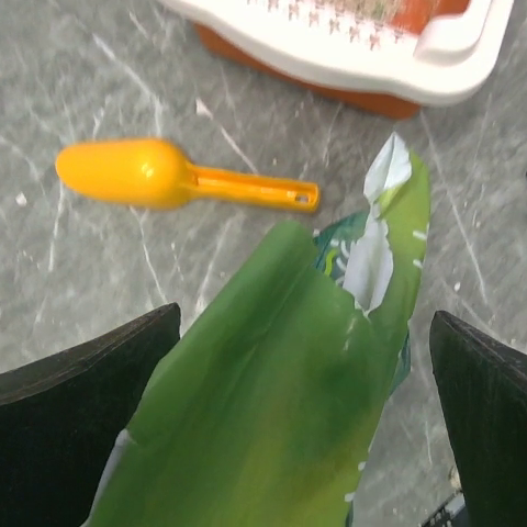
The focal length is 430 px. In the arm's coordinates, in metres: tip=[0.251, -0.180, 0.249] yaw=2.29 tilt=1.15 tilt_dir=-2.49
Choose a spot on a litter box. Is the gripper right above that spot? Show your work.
Litter box: at (430, 54)
Going straight down, the gripper lands at: (304, 317)
Error right in the image ~ 0.098 m
Error up in the image ~ 0.209 m
Image right, in the arm's axes = (cos(yaw), sin(yaw)) = (cos(2.29), sin(2.29)) = (-0.659, 0.752)
Image up, in the arm's axes = (-sin(yaw), cos(yaw)) = (-0.752, -0.659)
Move = error right * image right + error up * image up = 0.098 * (-0.659, 0.752) + 0.209 * (-0.752, -0.659) = (-0.222, -0.064) m
New position = tip + move = (0.251, -0.180) + (-0.222, -0.064) = (0.029, -0.244) m
Length of the move = sqrt((-0.222)**2 + (-0.064)**2) = 0.231 m
Lined up (within 0.02 m)? 0.231 >= 0.02, so no
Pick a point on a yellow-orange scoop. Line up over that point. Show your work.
Yellow-orange scoop: at (141, 172)
Going straight down, the gripper lands at: (304, 317)
Error right in the image ~ -0.119 m
Error up in the image ~ 0.142 m
Image right, in the arm's axes = (cos(yaw), sin(yaw)) = (cos(2.29), sin(2.29)) = (-0.659, 0.752)
Image up, in the arm's axes = (-sin(yaw), cos(yaw)) = (-0.752, -0.659)
Move = error right * image right + error up * image up = -0.119 * (-0.659, 0.752) + 0.142 * (-0.752, -0.659) = (-0.028, -0.183) m
New position = tip + move = (0.251, -0.180) + (-0.028, -0.183) = (0.223, -0.363) m
Length of the move = sqrt((-0.028)**2 + (-0.183)**2) = 0.185 m
Lined up to begin with (within 0.02 m)? 0.185 >= 0.02, so no
